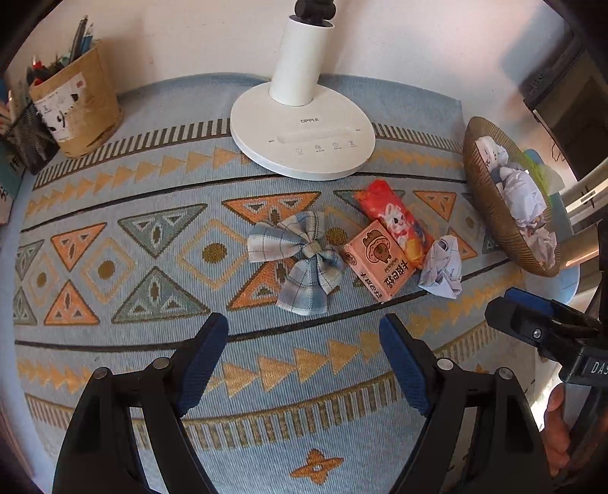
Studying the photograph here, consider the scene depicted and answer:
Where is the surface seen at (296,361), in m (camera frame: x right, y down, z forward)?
(-0.004, 0.079, 0.159)

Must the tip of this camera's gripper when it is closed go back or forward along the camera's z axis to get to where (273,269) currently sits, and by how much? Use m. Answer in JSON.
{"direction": "forward", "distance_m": 0.046}

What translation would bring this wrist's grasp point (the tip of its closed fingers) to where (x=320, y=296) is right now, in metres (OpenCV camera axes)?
(0.014, -0.004, 0.036)

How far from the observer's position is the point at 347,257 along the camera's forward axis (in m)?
0.183

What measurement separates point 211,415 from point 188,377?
0.335ft

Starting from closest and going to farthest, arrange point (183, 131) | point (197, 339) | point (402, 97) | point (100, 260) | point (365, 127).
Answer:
point (197, 339), point (100, 260), point (183, 131), point (365, 127), point (402, 97)

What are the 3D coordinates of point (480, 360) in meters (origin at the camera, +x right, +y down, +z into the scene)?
(0.208, 0.124, 0.191)

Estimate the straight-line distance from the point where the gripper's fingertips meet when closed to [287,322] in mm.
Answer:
41

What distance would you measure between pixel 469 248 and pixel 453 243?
0.086m

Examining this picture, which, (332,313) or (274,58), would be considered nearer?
(332,313)

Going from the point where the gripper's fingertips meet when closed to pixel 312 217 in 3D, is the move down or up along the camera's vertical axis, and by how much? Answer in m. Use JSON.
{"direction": "up", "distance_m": 0.063}

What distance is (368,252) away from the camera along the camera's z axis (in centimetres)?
17.6

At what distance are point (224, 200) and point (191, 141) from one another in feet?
0.272

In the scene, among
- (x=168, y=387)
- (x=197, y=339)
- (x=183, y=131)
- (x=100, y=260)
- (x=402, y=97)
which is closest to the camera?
(x=168, y=387)

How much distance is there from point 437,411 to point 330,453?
147 mm

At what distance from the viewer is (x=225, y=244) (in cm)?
17.5

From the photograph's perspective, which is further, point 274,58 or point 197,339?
point 274,58

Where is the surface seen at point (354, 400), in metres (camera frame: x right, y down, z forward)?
(0.042, 0.117, 0.156)

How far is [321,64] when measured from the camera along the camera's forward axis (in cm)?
17.9

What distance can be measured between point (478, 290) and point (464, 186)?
0.156 metres

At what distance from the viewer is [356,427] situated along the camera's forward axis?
14.8 cm

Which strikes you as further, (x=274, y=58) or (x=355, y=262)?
(x=274, y=58)

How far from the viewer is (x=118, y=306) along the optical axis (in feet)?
0.457

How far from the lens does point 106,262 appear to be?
146mm

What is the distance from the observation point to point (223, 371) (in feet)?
0.476

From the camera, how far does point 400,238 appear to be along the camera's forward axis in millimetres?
183

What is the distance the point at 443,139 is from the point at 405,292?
283 mm
